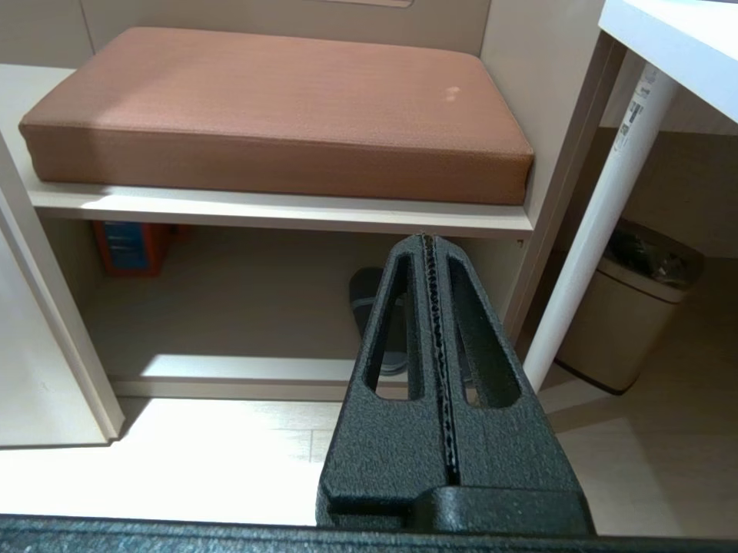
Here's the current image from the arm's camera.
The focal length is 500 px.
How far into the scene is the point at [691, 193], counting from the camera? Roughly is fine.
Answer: Approximately 126 centimeters.
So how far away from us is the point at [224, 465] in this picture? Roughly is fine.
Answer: Close to 82 centimeters.
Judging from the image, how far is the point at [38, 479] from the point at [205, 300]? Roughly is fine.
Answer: About 40 centimeters, straight-line.
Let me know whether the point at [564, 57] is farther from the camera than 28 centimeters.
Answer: yes
